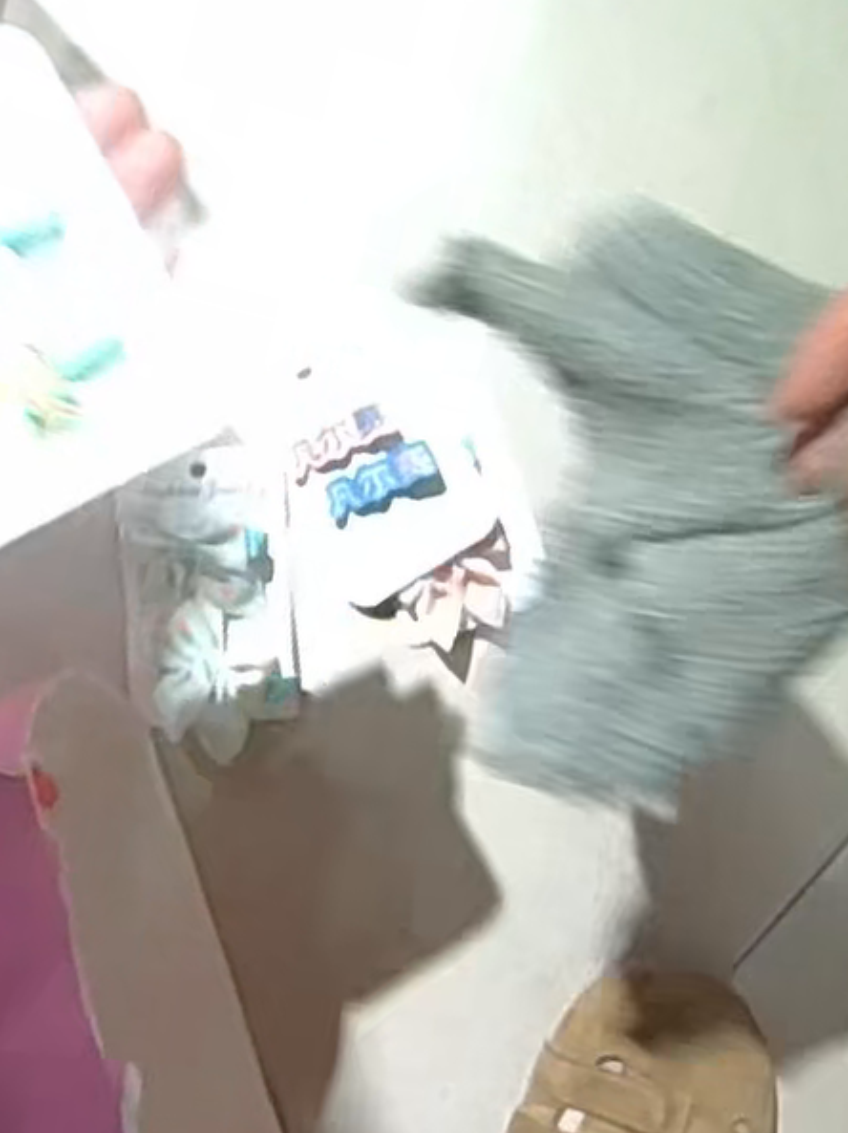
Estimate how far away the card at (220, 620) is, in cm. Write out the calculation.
Edge pixels: (196, 449), (224, 766)
Actual span ≈ 11.6 cm
Span in the image = √((224 − 196)² + (766 − 449)²) = 318 px
Focal length ≈ 1320 px
Depth = focal length × actual span ÷ span in the image = 1320 × 11.6 ÷ 318 = 48.2 cm
